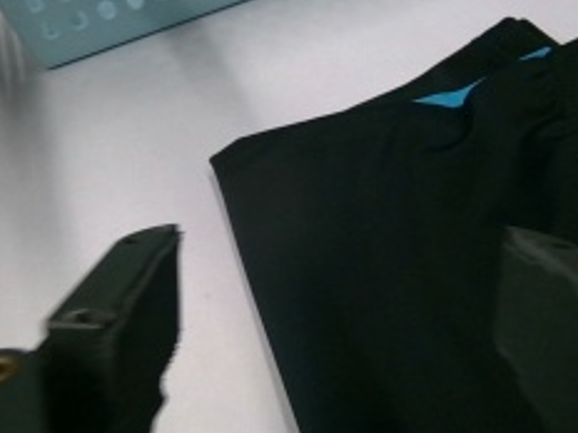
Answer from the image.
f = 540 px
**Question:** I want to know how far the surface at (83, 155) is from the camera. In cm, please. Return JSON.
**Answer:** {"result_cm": 24.4}

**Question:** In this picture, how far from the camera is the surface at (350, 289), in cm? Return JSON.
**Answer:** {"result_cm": 17.4}

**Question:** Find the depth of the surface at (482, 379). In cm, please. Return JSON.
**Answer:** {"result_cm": 14.9}

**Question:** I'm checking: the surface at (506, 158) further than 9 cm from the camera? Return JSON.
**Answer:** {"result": true}

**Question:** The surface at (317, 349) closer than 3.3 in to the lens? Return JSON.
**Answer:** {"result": false}

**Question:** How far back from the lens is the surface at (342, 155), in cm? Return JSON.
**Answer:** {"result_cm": 20.2}

